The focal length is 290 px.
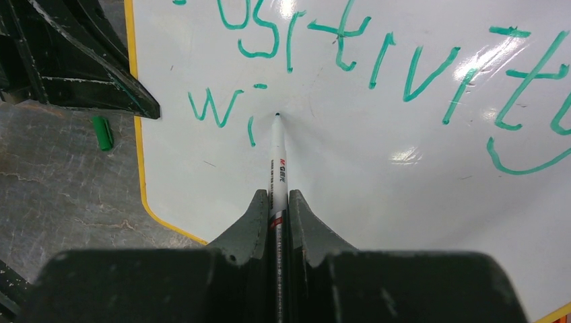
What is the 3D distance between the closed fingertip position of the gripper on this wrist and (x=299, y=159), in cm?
5.9

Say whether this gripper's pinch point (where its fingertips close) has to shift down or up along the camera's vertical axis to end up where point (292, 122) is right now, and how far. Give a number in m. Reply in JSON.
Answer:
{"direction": "up", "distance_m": 0.043}

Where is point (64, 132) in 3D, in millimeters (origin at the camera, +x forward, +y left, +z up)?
(345, 262, 36)

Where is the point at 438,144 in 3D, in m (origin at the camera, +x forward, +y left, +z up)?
(0.169, -0.090, 0.011)

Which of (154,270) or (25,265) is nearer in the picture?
(154,270)

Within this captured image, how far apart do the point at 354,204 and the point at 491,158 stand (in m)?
0.087

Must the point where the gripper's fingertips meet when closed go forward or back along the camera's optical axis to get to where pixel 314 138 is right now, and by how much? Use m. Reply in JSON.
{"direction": "forward", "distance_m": 0.043}

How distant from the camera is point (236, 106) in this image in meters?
0.199

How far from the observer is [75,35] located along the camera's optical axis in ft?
0.629

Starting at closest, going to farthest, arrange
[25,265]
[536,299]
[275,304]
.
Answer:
[275,304]
[536,299]
[25,265]

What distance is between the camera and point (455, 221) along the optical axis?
0.622ft

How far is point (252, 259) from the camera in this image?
7.1cm

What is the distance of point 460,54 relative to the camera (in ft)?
0.469

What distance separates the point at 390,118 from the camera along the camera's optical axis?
0.557ft

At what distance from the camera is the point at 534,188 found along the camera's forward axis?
0.164 metres

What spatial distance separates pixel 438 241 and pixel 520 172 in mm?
68

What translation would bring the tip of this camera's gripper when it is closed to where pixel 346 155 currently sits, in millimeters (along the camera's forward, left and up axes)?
(42, -42, 22)

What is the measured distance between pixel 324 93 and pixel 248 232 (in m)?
0.111

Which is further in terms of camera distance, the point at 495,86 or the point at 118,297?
the point at 495,86

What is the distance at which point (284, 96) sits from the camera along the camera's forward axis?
0.184m

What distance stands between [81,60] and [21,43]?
0.033m

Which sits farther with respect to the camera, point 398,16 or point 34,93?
point 34,93

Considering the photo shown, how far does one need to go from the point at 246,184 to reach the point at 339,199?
7.4cm

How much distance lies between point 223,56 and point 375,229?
160 mm

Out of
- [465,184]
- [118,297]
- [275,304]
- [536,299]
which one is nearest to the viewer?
[118,297]

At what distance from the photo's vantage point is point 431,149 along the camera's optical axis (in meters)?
0.172

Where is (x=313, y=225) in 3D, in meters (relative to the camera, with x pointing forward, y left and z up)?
(0.097, -0.010, -0.021)
